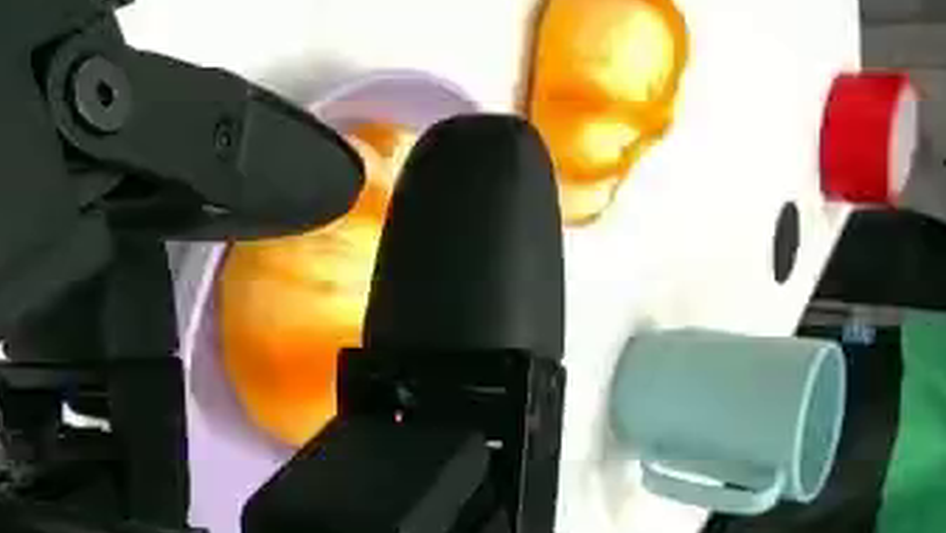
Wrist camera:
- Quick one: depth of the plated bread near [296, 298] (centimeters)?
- 29.3 centimeters
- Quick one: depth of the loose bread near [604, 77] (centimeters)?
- 42.5 centimeters
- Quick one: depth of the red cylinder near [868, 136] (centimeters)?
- 77.2 centimeters
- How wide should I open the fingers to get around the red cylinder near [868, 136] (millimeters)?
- 71 millimeters
